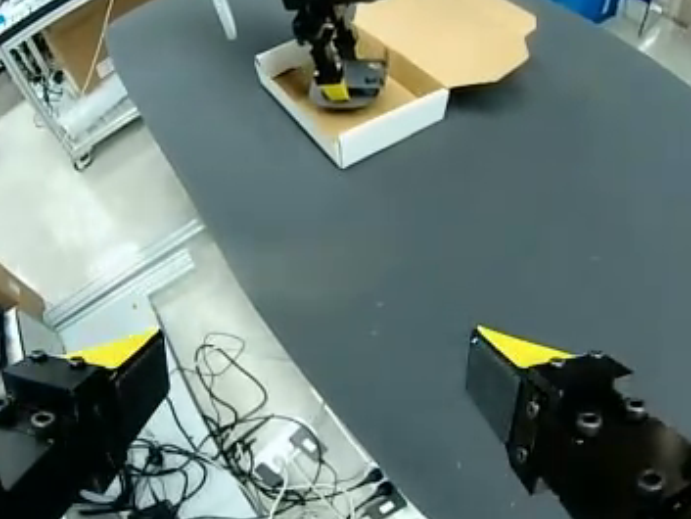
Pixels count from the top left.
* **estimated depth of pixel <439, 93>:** 40.7 centimeters.
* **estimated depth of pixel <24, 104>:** 186.2 centimeters.
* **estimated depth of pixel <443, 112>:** 43.3 centimeters.
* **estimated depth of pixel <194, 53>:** 55.3 centimeters.
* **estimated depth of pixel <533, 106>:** 44.0 centimeters.
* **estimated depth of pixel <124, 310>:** 108.8 centimeters.
